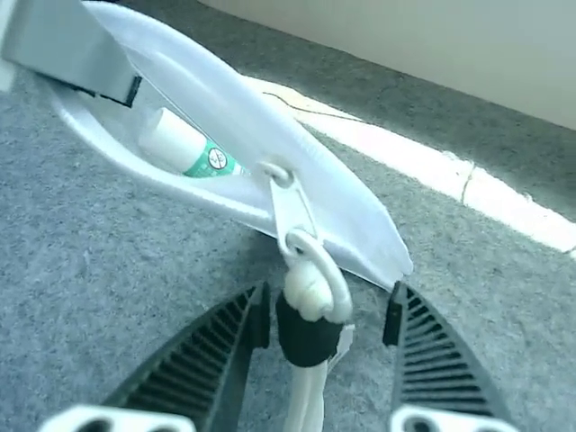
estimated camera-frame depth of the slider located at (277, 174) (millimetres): 139
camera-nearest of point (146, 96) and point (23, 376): point (146, 96)
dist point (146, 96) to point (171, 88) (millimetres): 12
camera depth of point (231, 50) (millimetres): 508
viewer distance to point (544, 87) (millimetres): 393
